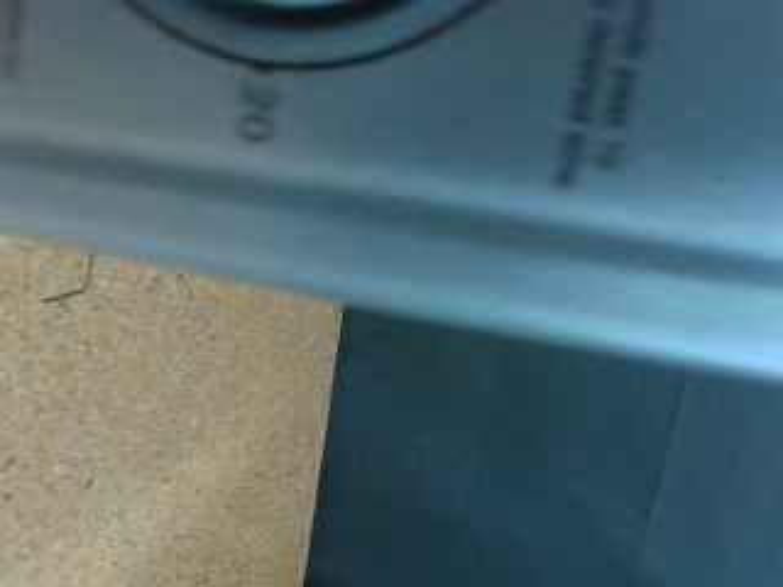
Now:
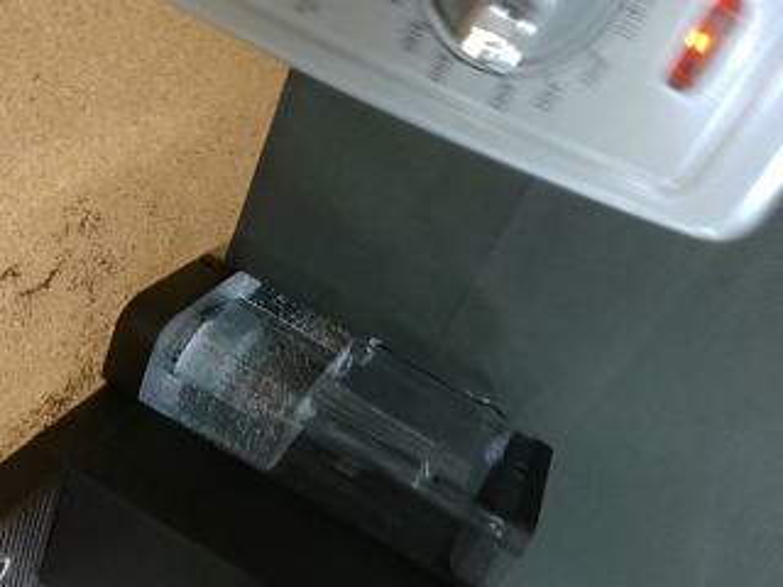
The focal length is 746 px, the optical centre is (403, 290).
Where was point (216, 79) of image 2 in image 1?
[258, 391]
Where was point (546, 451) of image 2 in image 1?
out of view
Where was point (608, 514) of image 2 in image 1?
out of view
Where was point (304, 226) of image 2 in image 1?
[393, 540]
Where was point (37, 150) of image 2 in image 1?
[26, 567]
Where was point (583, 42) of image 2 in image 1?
out of view
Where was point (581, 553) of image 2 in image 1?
out of view
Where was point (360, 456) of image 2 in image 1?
out of view
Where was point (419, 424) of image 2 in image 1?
out of view
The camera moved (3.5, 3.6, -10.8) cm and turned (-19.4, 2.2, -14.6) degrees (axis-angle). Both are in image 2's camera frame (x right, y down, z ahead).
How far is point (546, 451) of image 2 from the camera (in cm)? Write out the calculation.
In image 1: out of view, so can't triangulate
Depth ~ 54.6 cm
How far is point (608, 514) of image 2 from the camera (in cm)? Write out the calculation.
In image 1: out of view, so can't triangulate
Depth ~ 60.3 cm
